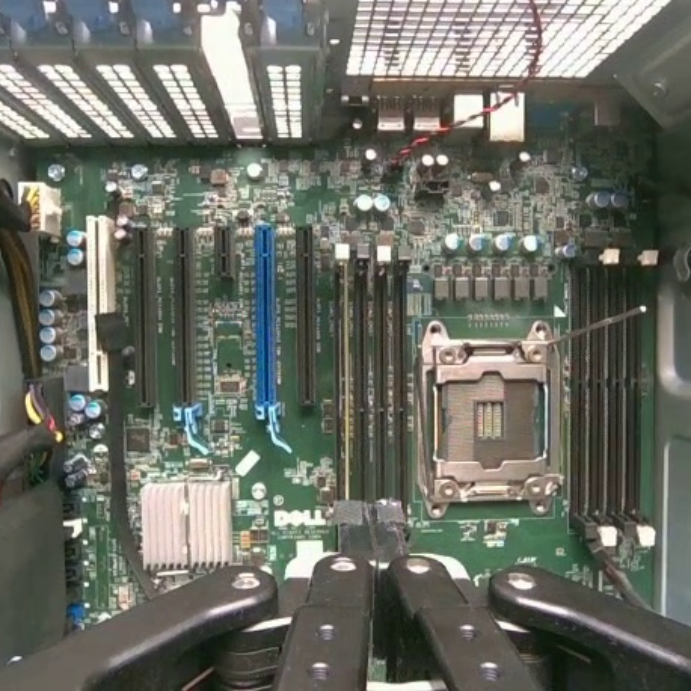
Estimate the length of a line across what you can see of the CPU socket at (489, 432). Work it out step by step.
Physical size ≈ 8.5 cm
Edge pixels: (488, 339), (490, 499)
Apparent size = √((490 − 488)² + (499 − 339)²) = 160 px
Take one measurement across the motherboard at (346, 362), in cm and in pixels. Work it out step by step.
Physical size ≈ 31.2 cm
Edge pixels: (62, 376), (650, 348)
Apparent size = √((650 − 62)² + (376 − 348)²) = 589 px
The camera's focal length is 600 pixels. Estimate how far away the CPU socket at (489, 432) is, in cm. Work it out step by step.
Distance from the camera = focal length × physical size ÷ apparent size = 600 × 8.5 ÷ 160 = 31.9 cm
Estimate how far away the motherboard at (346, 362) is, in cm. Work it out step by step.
Distance from the camera = focal length × physical size ÷ apparent size = 600 × 31.2 ÷ 589 = 31.8 cm
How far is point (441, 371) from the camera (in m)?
0.310
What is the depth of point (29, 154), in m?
0.302
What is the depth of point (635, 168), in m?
0.320
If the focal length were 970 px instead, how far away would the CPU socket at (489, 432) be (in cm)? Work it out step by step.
Distance from the camera = focal length × physical size ÷ apparent size = 970 × 8.5 ÷ 160 = 51.5 cm
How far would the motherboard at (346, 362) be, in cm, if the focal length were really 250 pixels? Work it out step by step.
Distance from the camera = focal length × physical size ÷ apparent size = 250 × 31.2 ÷ 589 = 13.2 cm
